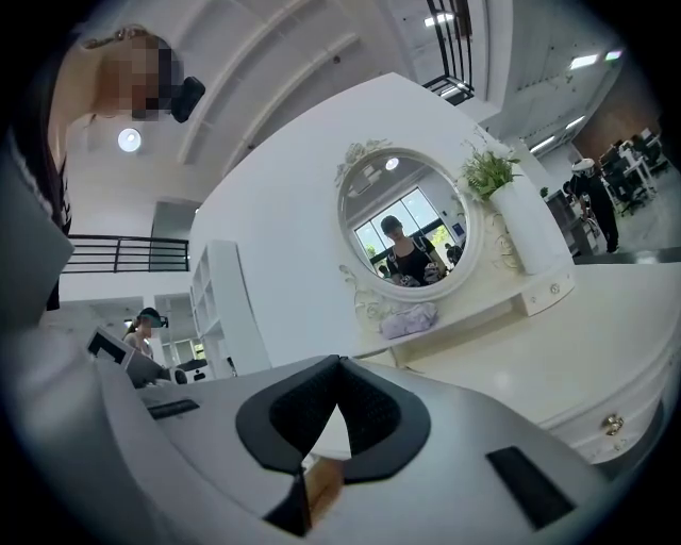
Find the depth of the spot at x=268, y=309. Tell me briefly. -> About 99.0 centimetres from the camera.
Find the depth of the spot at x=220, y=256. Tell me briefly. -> About 109.4 centimetres from the camera.
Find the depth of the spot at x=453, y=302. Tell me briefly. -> About 43.5 centimetres from the camera.
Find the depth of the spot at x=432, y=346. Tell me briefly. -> About 45.2 centimetres from the camera.
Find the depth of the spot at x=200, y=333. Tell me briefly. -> About 124.9 centimetres from the camera.
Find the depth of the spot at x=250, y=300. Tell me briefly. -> About 112.5 centimetres from the camera.
